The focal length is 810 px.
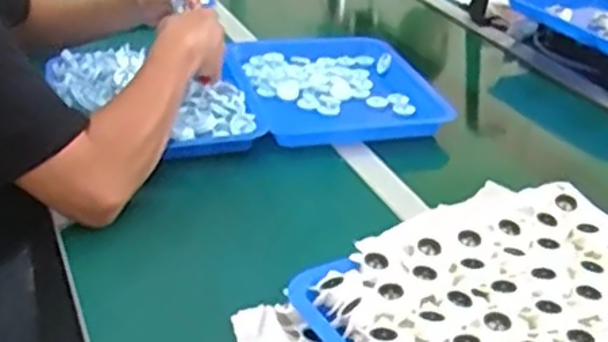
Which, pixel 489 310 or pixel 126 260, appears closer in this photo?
pixel 489 310

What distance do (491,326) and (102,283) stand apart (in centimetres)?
52.8

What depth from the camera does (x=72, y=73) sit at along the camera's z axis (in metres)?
1.121

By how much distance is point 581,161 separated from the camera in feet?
4.971

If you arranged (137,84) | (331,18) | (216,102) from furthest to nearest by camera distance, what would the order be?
(331,18)
(216,102)
(137,84)

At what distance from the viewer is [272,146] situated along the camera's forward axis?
101.0cm

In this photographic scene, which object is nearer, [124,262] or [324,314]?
[324,314]

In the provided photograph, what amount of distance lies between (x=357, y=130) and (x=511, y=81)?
1.682 ft

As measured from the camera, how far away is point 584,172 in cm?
152.9

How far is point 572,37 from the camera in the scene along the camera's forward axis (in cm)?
128.2

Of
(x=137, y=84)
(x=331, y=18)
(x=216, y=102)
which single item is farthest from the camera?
(x=331, y=18)

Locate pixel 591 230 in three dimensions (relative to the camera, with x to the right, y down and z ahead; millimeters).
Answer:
(267, 55, 739)

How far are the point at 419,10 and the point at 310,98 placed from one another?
1549mm

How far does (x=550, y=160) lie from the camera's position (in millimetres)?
1521

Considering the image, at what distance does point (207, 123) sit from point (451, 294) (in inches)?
18.01

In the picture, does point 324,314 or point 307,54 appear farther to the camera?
point 307,54

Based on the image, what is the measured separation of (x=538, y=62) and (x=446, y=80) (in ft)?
3.728

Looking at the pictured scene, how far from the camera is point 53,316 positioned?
42.99 inches

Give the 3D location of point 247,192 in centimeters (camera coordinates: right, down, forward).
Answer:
(-6.8, 2.6, 99.1)

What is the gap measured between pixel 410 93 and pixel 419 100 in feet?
0.133

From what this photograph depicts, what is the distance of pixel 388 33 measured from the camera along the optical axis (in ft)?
8.384

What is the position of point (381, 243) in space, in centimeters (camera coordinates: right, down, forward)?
(6.8, 6.4, 71.0)

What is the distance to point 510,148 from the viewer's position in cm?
153.6
